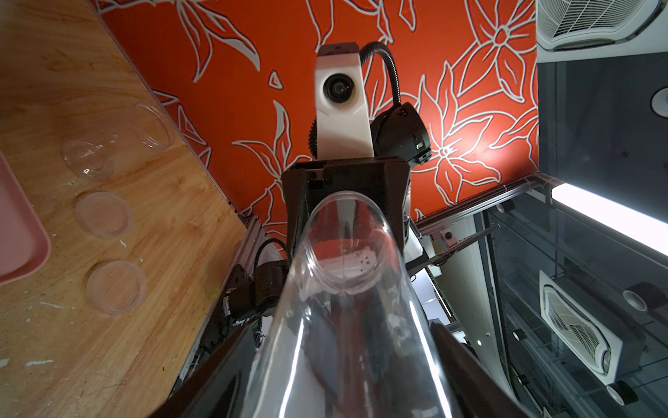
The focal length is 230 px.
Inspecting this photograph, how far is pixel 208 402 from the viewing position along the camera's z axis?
7.1 cm

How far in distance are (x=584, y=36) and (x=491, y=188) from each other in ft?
4.916

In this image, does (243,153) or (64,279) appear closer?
(64,279)

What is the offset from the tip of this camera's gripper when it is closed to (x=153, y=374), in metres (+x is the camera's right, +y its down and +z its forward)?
(-0.250, 0.168, 0.221)

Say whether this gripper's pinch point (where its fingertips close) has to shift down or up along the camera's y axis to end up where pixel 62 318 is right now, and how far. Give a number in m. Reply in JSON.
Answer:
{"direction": "down", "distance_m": 0.068}

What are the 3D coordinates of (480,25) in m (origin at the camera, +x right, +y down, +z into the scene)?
(0.357, -0.415, 0.584)

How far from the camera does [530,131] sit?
2.328ft

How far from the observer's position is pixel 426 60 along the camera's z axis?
61.2 centimetres

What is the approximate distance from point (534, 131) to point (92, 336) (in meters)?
1.045

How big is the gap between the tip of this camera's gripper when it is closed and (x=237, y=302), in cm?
45.9

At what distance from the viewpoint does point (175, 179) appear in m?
0.492

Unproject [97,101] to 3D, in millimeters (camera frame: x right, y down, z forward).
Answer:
(-405, -159, 392)

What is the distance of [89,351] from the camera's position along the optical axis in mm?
265

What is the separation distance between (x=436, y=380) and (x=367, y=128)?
0.168 meters

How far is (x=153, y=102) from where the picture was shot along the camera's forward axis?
516 millimetres

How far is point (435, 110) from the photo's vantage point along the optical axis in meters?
0.666

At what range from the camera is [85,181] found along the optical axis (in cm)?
32.8

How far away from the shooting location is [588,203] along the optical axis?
599 millimetres

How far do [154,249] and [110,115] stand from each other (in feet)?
0.763

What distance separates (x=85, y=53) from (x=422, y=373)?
638 mm

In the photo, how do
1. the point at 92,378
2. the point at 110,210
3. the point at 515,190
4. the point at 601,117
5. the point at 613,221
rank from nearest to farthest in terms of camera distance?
the point at 92,378 → the point at 110,210 → the point at 613,221 → the point at 515,190 → the point at 601,117

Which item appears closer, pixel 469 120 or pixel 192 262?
pixel 192 262

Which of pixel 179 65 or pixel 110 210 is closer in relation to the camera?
pixel 110 210

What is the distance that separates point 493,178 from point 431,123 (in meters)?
0.296

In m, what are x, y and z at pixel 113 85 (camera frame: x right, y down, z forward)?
(-0.417, -0.203, 0.433)

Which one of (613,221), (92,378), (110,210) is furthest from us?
(613,221)

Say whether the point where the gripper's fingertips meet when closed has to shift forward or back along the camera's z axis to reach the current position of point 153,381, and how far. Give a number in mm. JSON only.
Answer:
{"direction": "forward", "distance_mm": 218}
